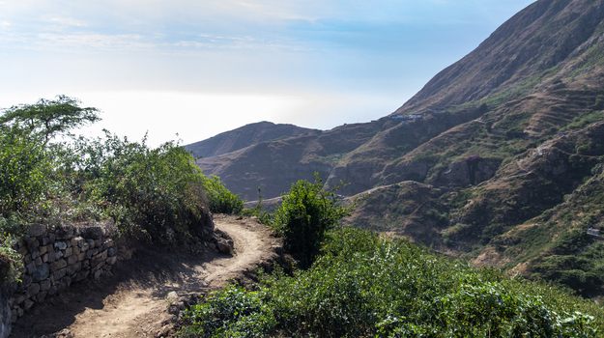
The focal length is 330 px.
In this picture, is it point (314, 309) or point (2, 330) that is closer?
point (2, 330)

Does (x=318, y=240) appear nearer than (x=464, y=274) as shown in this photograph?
No

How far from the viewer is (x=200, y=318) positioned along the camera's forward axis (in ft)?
17.6

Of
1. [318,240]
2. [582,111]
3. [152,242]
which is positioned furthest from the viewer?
[582,111]

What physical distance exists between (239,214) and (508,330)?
13.8 metres

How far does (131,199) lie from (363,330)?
21.2 feet

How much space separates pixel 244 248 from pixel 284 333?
5.46 metres

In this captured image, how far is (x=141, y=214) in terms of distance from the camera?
27.5 ft

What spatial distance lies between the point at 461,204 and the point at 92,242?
68877 mm

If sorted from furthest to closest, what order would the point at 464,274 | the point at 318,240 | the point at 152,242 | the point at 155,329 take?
the point at 318,240, the point at 152,242, the point at 464,274, the point at 155,329

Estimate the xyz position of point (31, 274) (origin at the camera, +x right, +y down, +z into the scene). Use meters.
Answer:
(-4.13, 1.62, 5.02)

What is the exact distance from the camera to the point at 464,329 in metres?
3.94

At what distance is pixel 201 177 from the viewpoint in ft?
41.5

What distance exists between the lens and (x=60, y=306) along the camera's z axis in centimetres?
532

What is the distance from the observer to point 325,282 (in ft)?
19.2

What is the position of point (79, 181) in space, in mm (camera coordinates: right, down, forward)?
(-5751, 313, 8508)

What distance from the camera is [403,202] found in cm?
7119

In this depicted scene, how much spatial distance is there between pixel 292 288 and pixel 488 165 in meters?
76.2

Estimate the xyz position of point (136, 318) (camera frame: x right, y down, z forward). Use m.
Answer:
(-2.72, 2.46, 5.41)

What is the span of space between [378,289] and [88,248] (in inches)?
210

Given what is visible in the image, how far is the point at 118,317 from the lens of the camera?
5.45 metres

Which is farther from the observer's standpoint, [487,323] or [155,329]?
[155,329]

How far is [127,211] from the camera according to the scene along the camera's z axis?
7.81m
